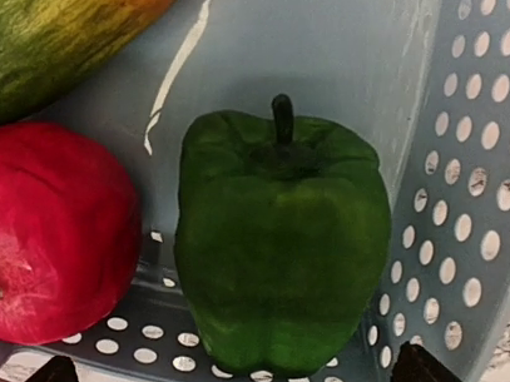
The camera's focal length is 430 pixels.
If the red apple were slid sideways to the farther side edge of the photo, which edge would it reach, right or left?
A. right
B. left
A
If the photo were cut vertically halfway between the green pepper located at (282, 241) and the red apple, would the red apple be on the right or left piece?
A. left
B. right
A
